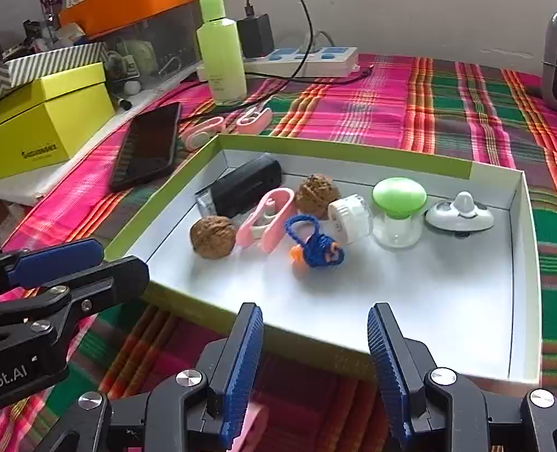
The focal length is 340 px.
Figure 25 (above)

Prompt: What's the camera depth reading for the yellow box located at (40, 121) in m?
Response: Roughly 0.376 m.

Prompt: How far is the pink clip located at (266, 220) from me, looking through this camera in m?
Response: Roughly 0.224 m.

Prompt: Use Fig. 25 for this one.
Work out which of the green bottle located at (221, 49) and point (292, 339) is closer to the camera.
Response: Point (292, 339).

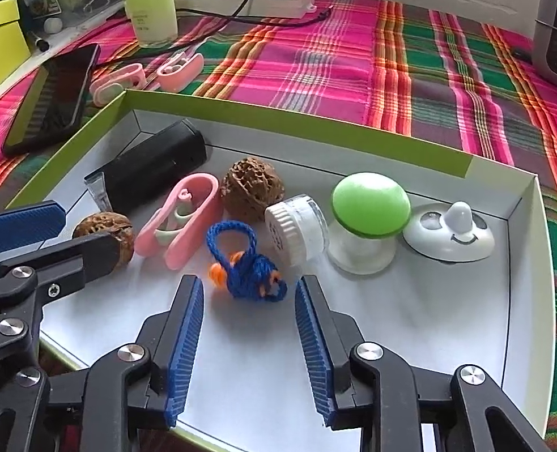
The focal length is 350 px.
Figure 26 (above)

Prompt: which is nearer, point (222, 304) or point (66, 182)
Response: Point (222, 304).

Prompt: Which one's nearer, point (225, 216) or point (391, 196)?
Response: Point (391, 196).

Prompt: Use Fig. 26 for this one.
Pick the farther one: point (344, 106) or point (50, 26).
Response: Point (50, 26).

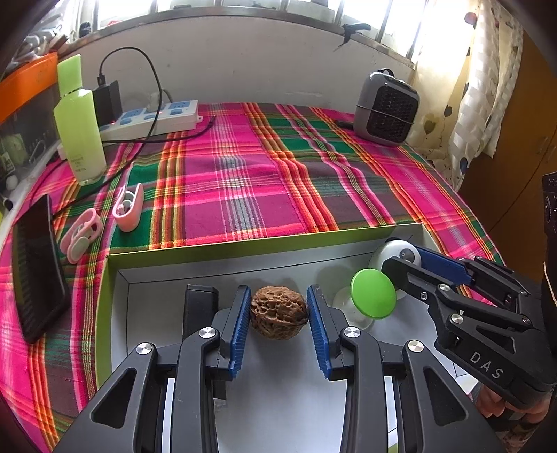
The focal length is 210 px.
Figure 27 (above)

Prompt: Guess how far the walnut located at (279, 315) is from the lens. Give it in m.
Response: Roughly 0.107 m.

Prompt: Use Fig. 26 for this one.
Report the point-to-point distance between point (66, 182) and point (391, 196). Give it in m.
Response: Roughly 0.168 m.

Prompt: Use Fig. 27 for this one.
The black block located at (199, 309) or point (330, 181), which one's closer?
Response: The black block located at (199, 309).

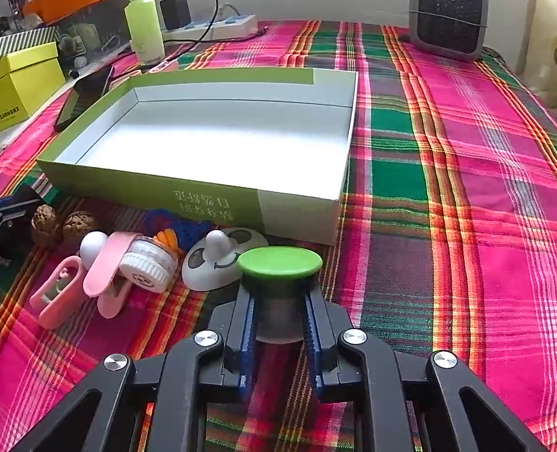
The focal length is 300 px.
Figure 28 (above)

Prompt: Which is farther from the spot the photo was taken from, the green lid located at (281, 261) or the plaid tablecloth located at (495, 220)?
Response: The plaid tablecloth.

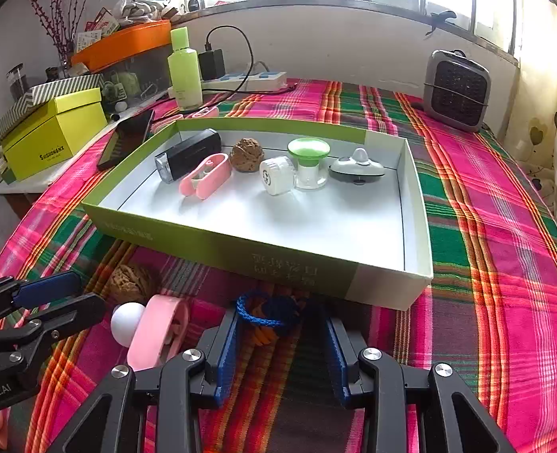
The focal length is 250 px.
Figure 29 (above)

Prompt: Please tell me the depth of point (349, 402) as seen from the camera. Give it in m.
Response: Roughly 0.061 m.

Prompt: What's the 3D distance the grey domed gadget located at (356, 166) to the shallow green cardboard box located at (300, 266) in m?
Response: Roughly 0.103 m.

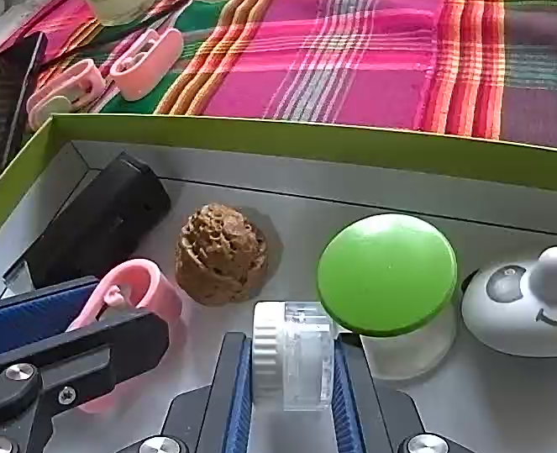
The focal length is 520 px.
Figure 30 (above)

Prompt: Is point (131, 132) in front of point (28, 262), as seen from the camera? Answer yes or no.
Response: No.

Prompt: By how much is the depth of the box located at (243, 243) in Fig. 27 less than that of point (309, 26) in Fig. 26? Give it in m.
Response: 0.205 m.

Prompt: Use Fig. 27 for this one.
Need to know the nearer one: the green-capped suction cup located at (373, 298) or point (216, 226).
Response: The green-capped suction cup located at (373, 298).

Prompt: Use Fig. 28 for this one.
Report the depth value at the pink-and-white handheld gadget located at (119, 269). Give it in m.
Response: Roughly 0.136 m.

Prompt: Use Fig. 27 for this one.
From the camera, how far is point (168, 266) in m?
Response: Roughly 0.118 m.

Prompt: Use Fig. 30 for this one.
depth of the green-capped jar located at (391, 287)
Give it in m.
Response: Roughly 0.115 m.

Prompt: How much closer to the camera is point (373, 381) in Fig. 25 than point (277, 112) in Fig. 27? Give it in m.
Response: 0.205 m.

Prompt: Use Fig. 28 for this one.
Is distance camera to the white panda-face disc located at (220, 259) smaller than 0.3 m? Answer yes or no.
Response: Yes.

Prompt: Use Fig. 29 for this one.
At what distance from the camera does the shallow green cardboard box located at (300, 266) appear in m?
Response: Roughly 0.115 m.

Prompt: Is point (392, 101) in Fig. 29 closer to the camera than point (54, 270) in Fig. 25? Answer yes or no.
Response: No.

